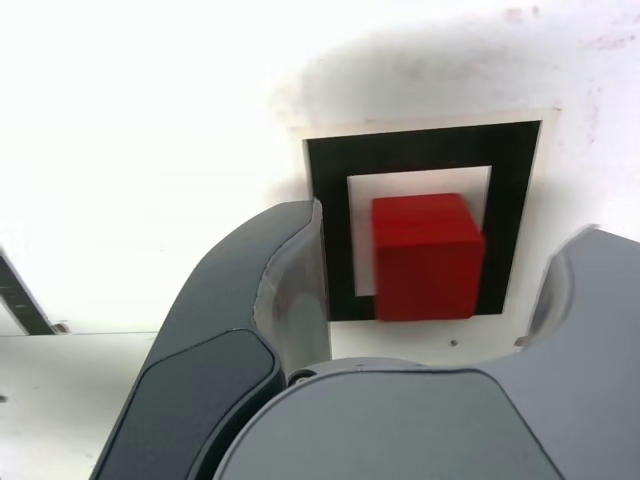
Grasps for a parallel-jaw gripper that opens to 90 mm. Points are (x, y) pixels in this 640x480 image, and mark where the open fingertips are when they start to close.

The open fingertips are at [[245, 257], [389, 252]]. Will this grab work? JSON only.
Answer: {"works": false, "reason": "finger_hits_object"}

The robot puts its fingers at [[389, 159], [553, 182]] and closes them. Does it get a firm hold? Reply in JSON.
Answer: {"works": false, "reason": "slips"}

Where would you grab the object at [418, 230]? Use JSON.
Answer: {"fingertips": [[346, 248], [485, 240]]}

